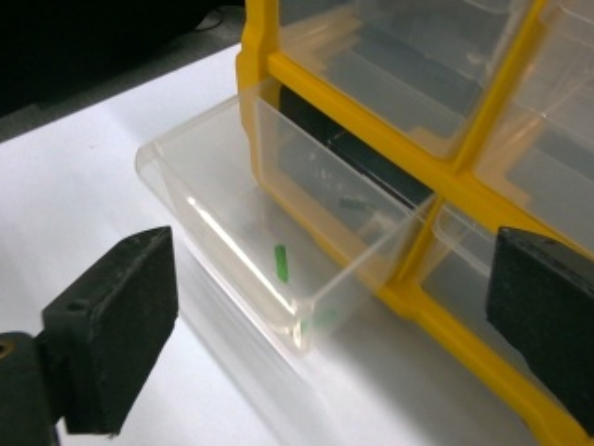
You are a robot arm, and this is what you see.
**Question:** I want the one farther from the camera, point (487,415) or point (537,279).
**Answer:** Point (487,415).

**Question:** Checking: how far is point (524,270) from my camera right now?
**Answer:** 8.5 cm.

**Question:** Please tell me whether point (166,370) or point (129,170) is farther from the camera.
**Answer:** Point (129,170).

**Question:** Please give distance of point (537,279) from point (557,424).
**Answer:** 17.1 cm.

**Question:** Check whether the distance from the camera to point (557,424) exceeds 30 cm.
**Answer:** Nope.

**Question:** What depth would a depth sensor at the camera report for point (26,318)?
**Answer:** 25.4 cm.

